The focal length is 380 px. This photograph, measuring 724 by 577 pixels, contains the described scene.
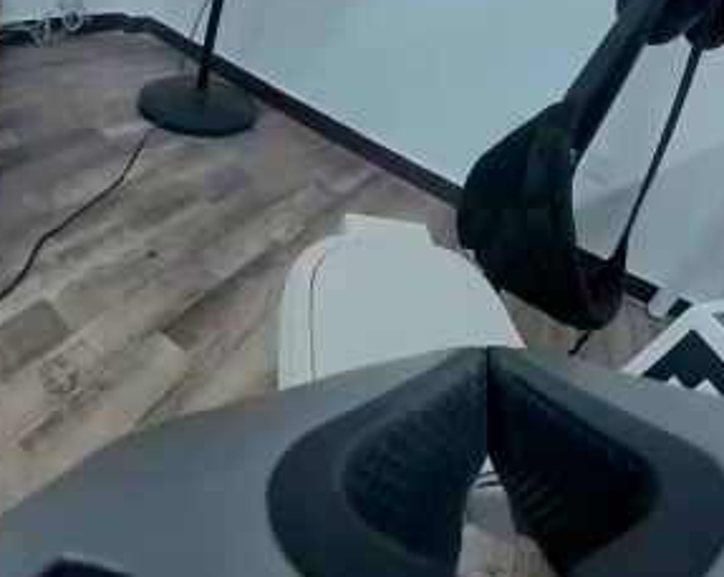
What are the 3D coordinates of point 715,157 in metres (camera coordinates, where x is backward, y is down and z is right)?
(-0.797, -0.333, 1.067)

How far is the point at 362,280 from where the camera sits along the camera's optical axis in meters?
0.362

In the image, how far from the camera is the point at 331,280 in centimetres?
35.2

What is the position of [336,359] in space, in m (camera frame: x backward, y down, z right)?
(-0.299, 0.052, -0.019)

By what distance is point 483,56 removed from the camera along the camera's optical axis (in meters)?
0.977

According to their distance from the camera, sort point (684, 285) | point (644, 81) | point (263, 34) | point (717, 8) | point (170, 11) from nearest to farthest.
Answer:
point (717, 8) < point (644, 81) < point (684, 285) < point (263, 34) < point (170, 11)

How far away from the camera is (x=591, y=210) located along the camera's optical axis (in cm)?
108.8

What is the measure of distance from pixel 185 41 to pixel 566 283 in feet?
6.087

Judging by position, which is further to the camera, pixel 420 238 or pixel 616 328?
pixel 616 328

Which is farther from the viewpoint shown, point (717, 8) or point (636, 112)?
point (636, 112)

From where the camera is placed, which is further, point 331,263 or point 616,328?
point 616,328

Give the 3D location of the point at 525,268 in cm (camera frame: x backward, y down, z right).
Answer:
(-52.4, -2.0, 23.2)

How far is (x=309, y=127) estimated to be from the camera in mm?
1409

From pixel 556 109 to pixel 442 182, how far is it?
872 mm

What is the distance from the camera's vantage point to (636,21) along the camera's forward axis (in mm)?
363

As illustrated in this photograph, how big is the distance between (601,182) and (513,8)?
63.3 cm

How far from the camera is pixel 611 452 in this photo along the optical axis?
0.067 m

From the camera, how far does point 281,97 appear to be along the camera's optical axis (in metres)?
1.403

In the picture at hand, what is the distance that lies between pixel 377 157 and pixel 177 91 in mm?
760

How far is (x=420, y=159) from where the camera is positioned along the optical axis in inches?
50.59

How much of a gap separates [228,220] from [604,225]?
113.3 cm

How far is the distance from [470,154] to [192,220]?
2.797 feet

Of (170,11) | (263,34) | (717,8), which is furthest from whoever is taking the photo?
(170,11)
